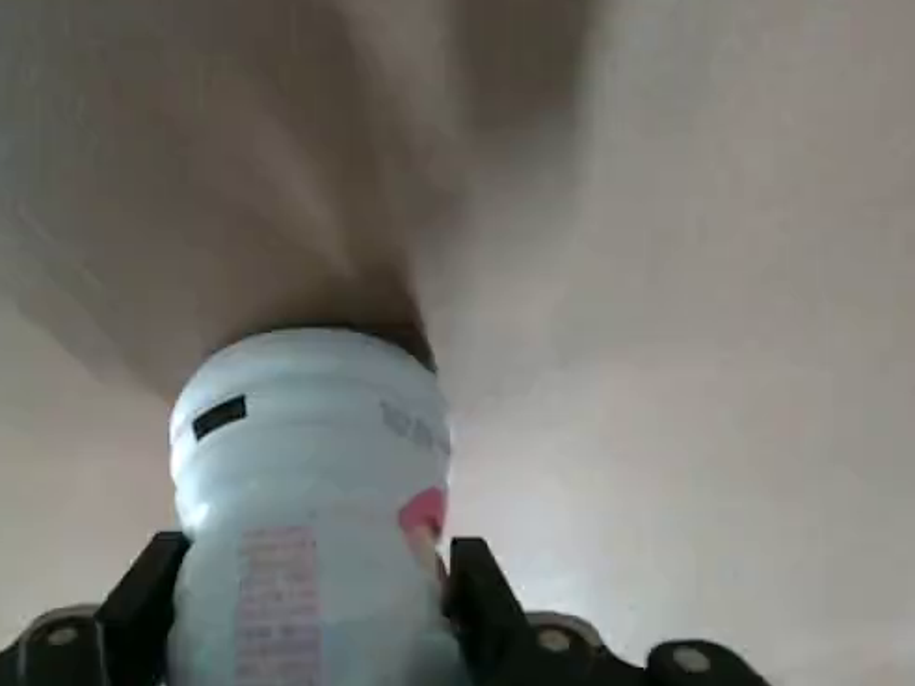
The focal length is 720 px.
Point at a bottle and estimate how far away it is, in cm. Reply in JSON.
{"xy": [313, 653], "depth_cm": 10.8}
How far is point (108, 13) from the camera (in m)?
0.092
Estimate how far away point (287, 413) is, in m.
0.135
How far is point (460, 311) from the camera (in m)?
0.147
